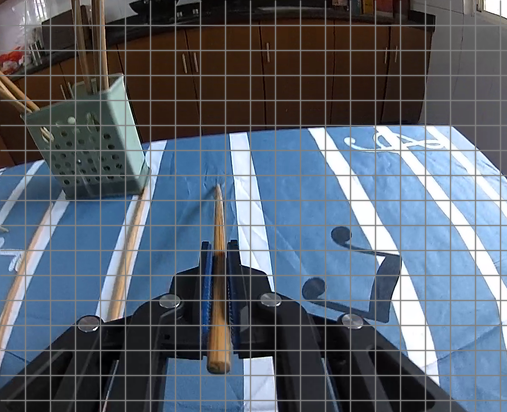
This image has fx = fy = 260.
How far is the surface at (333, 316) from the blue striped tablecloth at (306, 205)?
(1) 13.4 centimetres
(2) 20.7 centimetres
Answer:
1
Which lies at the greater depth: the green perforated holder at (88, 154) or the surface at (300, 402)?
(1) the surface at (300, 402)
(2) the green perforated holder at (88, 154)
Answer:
2
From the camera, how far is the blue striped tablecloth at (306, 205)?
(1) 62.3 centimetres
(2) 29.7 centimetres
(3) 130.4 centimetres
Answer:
2
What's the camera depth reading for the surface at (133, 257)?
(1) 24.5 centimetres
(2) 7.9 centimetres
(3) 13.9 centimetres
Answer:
1
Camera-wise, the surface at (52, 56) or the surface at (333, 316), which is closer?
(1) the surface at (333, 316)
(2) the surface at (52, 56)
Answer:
1
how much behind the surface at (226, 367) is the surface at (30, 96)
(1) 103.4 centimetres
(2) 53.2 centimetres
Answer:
1
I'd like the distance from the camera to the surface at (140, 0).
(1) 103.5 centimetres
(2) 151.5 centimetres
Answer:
1
